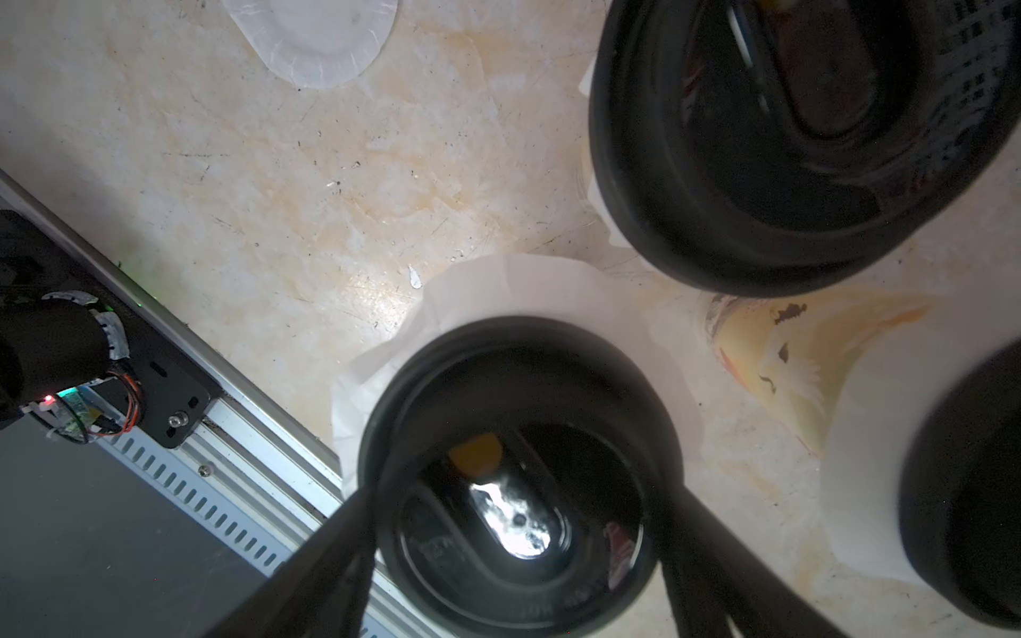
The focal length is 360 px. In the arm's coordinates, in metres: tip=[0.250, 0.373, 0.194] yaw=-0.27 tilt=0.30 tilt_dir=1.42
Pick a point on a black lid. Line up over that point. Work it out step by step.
Black lid: at (519, 469)
Spot straight below the gripper: (516, 517)
Gap right in the image ≈ 0.002 m
Gap up in the image ≈ 0.017 m
Image right, in the arm's axes = (cos(yaw), sin(yaw)) = (cos(-0.27), sin(-0.27)) = (0.964, -0.267)
Image up, in the arm's axes = (-sin(yaw), cos(yaw)) = (0.267, 0.964)
Move = gap right × image right + gap up × image up = 0.002 × (0.964, -0.267) + 0.017 × (0.267, 0.964) = (0.006, 0.016) m
Target = tip + move = (0.250, 0.373) + (0.006, 0.016) = (0.256, 0.389) m
Length of the move = √(0.006² + 0.016²) = 0.017 m
Lined up before moving (within 0.02 m)? 0.017 < 0.02, so yes
